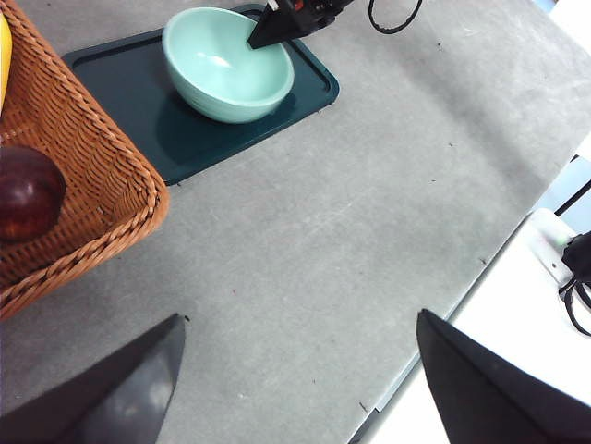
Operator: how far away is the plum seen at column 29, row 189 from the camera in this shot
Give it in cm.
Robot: About 27.0 centimetres.
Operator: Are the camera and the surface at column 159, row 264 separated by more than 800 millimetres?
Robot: Nope.
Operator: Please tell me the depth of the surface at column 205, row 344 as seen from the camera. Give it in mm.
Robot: About 325 millimetres.
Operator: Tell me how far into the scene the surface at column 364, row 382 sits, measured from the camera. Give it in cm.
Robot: About 35.4 centimetres.
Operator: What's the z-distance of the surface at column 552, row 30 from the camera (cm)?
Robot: About 81.3 centimetres.
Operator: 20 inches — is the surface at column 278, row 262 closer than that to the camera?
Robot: Yep.
